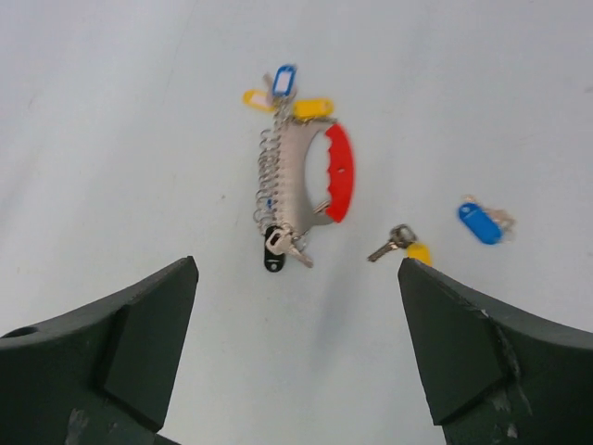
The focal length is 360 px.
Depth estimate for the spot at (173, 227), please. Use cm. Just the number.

41.9

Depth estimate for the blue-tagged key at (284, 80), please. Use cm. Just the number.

45.4

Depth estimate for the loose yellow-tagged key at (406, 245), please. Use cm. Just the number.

36.8

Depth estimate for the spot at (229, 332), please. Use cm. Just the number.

37.1

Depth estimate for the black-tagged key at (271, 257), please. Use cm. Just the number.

38.5

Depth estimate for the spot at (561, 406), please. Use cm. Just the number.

6.1

